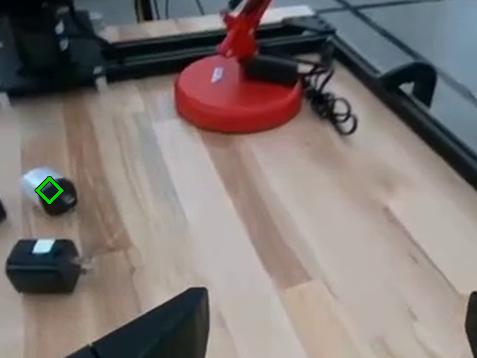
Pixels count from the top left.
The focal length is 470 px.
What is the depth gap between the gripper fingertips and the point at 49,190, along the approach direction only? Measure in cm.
roughly 27.6 cm
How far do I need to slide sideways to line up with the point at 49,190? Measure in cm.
21.6 cm to the left
